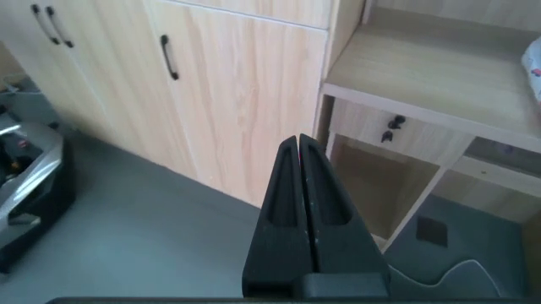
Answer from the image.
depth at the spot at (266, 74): 59.7 cm
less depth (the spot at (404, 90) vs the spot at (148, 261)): The spot at (404, 90)
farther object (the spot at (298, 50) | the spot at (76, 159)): The spot at (76, 159)
